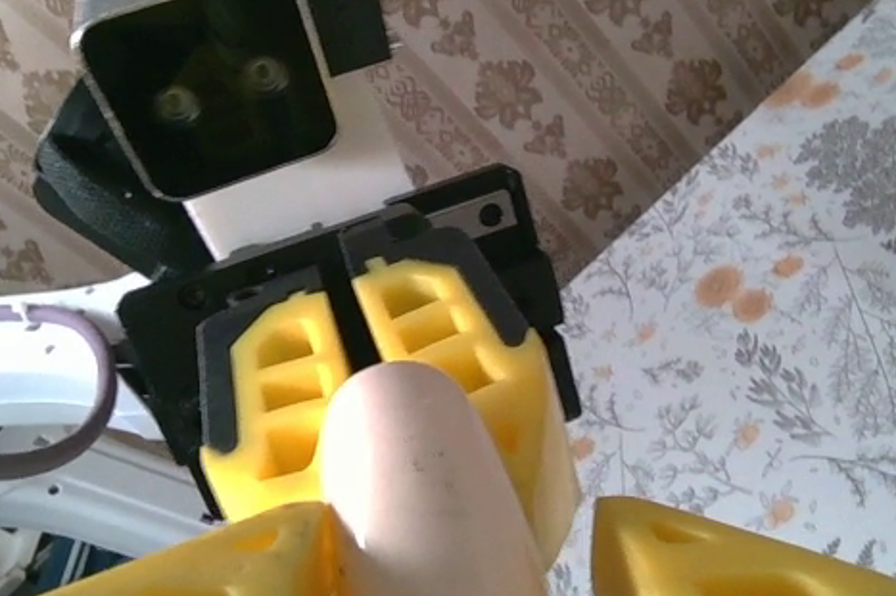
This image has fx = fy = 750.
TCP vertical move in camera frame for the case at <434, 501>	up
